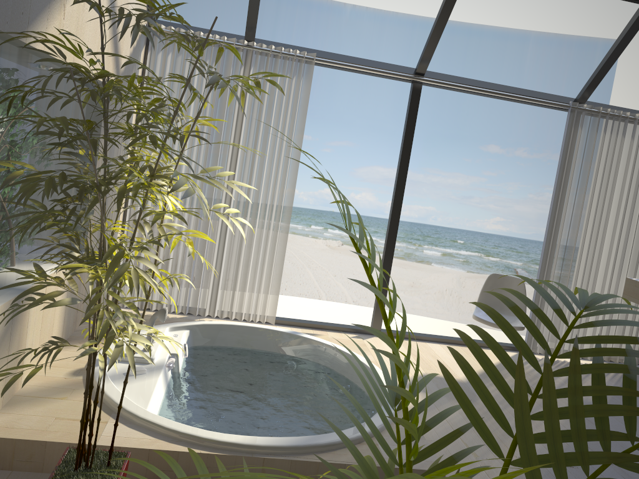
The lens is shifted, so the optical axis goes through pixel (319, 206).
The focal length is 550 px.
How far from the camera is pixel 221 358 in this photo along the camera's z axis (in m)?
3.42

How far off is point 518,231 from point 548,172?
1.71 meters

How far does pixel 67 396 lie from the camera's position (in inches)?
94.9

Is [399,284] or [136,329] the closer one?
[136,329]

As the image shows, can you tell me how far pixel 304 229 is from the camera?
48.4 feet

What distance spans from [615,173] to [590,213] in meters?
0.40

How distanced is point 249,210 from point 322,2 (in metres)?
11.4

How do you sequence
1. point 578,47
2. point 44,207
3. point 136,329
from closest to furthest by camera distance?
point 44,207 → point 136,329 → point 578,47

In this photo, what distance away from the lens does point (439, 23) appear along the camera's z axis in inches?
157

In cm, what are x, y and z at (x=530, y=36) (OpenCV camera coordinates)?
(543, -437, 1419)

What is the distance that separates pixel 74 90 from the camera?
2.72 meters

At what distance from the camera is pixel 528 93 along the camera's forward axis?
14.7ft

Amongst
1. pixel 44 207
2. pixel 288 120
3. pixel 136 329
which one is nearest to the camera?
pixel 44 207

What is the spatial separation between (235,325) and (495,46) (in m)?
12.8

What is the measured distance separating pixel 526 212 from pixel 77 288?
14.2m

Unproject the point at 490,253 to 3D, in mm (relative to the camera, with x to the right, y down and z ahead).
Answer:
(4519, 1249, 14626)

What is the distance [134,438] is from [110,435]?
93 millimetres

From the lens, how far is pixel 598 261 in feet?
15.0

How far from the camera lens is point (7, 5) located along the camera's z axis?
1774 mm

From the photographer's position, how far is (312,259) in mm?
14853

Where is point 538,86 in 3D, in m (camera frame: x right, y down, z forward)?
(5.63, -3.09, 14.23)

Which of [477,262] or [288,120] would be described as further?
[477,262]

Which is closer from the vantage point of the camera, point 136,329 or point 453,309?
point 136,329
